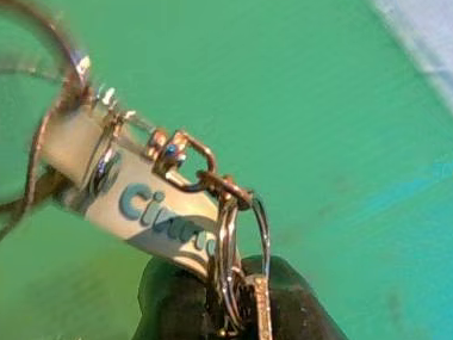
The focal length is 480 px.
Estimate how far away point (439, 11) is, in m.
0.135
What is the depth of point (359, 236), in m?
0.122
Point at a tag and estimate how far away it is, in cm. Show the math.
Pixel: (117, 192)
Edge pixels: (46, 129), (208, 259)
Size in pixels = sqrt((208 - 46)**2 + (259 - 129)**2) = 208 px
Physical size ~ 3.5 cm
Distance from the camera = focal length * physical size / size in pixels = 480 * 3.5 / 208 = 8.1 cm
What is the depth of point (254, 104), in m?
0.140
